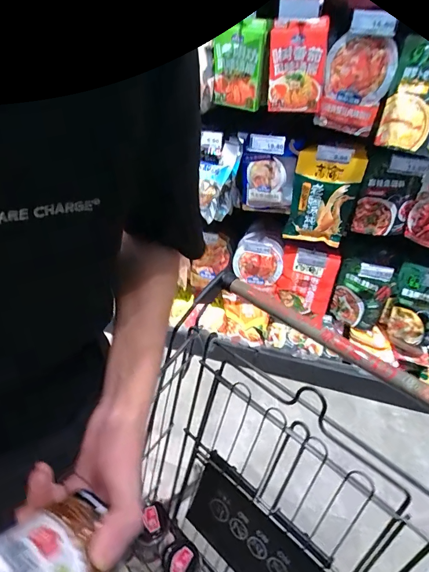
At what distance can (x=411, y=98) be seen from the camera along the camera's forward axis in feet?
2.775

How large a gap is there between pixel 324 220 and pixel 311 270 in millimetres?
192

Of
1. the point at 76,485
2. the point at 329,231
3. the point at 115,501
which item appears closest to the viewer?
the point at 115,501

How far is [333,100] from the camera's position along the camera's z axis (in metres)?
0.955

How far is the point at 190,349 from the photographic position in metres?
0.635

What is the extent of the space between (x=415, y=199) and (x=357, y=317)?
442 millimetres

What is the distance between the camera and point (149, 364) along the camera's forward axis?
0.348 m

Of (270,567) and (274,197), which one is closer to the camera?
(270,567)

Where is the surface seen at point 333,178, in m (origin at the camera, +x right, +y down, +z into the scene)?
(0.344, -0.311, 1.044)

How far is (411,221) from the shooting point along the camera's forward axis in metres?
1.128

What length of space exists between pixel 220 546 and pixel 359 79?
105.9 centimetres

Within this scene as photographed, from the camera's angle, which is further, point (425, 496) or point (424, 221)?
point (424, 221)

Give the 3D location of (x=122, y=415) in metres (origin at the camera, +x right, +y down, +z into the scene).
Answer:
(-0.081, 0.113, 0.316)

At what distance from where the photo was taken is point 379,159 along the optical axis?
983mm

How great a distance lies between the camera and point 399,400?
4.397 feet

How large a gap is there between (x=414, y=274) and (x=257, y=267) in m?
0.526

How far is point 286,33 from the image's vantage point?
880 millimetres

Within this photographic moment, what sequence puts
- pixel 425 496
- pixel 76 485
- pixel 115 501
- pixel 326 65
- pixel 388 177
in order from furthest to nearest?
1. pixel 388 177
2. pixel 326 65
3. pixel 425 496
4. pixel 76 485
5. pixel 115 501

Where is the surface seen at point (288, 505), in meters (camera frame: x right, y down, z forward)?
(0.107, 0.315, 0.518)

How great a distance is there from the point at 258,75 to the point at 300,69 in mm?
106

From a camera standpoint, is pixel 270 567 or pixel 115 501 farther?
pixel 270 567

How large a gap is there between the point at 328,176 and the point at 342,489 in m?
0.842

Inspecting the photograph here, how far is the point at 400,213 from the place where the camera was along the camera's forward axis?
1.130 metres
